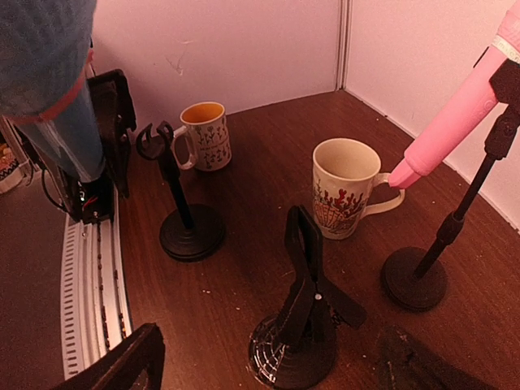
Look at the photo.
find the forward offset of the yellow-lined mug @ <205, 127> from the fingertips along the tool axis
1: 246 millimetres
2: 739 millimetres
3: 426 millimetres
3: 426 millimetres
Which way should I jog the tool to line it up with the yellow-lined mug @ <205, 127>, left or right?
1: right
2: left
2: left
in gripper frame, up/down to the microphone @ <474, 101>?
1: down 87 millimetres
2: up 87 millimetres
2: up 87 millimetres
remaining fingertip advance to the microphone @ <474, 101>?
1: 44 millimetres
2: 72 millimetres
3: 117 millimetres
4: 27 millimetres
3: 117 millimetres
Is the microphone @ <474, 101> on the gripper's right or left side?
1: left
2: right
2: right
